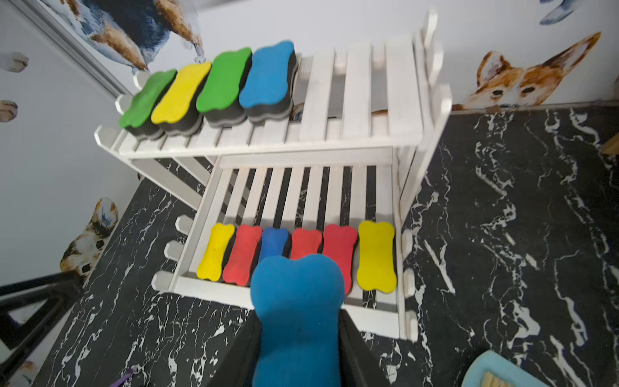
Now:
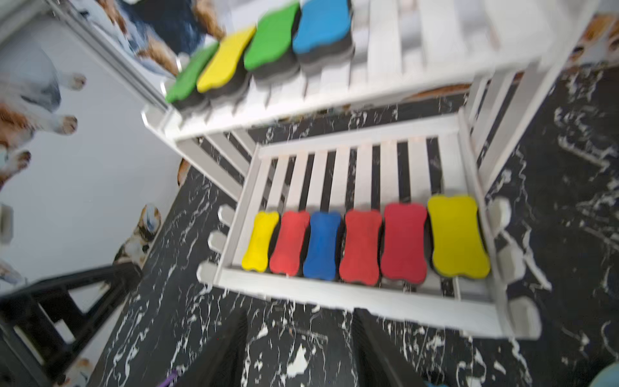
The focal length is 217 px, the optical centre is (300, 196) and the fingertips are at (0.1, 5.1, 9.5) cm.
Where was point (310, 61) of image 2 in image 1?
[254, 114]
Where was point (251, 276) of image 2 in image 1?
[205, 284]
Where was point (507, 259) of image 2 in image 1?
[407, 278]
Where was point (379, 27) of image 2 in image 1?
[315, 89]
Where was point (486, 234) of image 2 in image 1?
[398, 257]
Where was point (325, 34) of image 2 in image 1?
[266, 97]
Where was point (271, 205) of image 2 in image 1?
[229, 217]
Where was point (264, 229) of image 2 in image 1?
[219, 241]
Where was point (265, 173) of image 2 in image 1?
[226, 181]
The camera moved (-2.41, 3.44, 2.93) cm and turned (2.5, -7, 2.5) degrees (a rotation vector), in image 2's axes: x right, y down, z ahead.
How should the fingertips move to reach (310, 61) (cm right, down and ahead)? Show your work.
In image 1: (254, 114)
Lens distortion: small
Corrected for the turn = (254, 114) rotated by (-2.5, 7, -2.5) degrees = (278, 128)
Shift in y = 128 − 61 = 67 px
Pixels from centre = 128 − 196 = -68 px
Depth = (focal length × move down − pixels from centre × move ahead) / shift = (217 × 3.44 − (-68) × 2.93) / 67 = (746.48 − (-199.24)) / 67 = 945.72 / 67 = 14.1 cm
Right of the camera ≈ 0.7 cm
Down from the camera ≈ -8.2 cm
From the fingertips = (right, down, depth) − fingertips = (0.7, -8.2, 14.1) − (0.1, 5.1, 9.5) = (0.6, -13.3, 4.6) cm
Between the fingers? no
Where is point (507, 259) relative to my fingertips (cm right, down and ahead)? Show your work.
In image 1: (407, 278)
Lens distortion: small
Corrected for the turn = (407, 278) rotated by (-2.5, 7, -2.5) degrees = (449, 290)
Shift in x = 449 − 507 = -58 px
Pixels from centre = 449 − 300 = 149 px
Depth = (focal length × move right − pixels from centre × move ahead) / shift = (217 × (-2.41) − 149 × 2.93) / (-58) = (-522.97 − 436.57) / (-58) = -959.54 / (-58) = 16.5 cm
Right of the camera ≈ 15.9 cm
Down from the camera ≈ 4.5 cm
From the fingertips = (right, down, depth) − fingertips = (15.9, 4.5, 16.5) − (0.1, 5.1, 9.5) = (15.8, -0.6, 7.0) cm
Between the fingers? no
